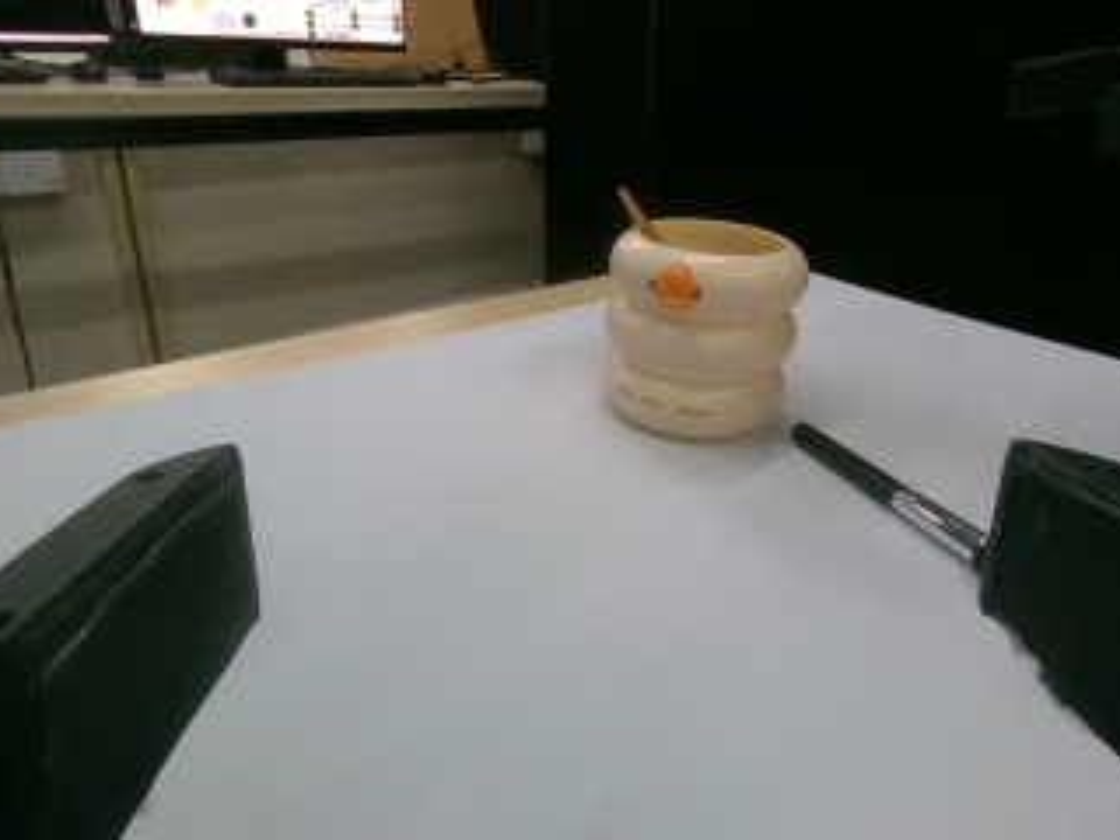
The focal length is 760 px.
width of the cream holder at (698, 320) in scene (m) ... 0.095
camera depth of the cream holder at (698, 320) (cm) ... 36.7
